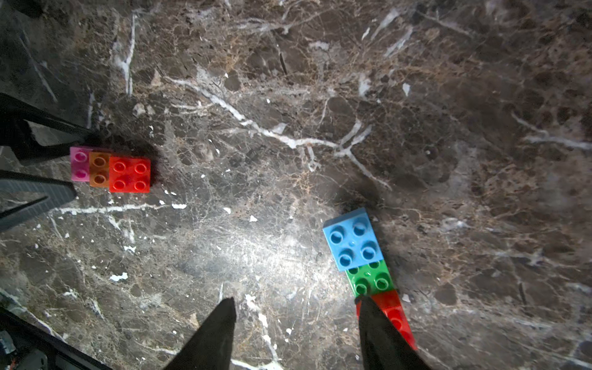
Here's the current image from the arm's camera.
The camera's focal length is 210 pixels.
How close are the fingertips to the blue brick near (348, 230), distance-wise?
a) 9.2 centimetres
b) 4.5 centimetres
c) 3.2 centimetres
d) 6.5 centimetres
-> d) 6.5 centimetres
How far is the green brick near (371, 280) beyond where the jaws currently end, along the gripper axis?
a) 3.7 centimetres
b) 5.4 centimetres
-> b) 5.4 centimetres
Gripper needs to go left or right to reach the green brick near (371, 280)?
a) right
b) left
-> a) right
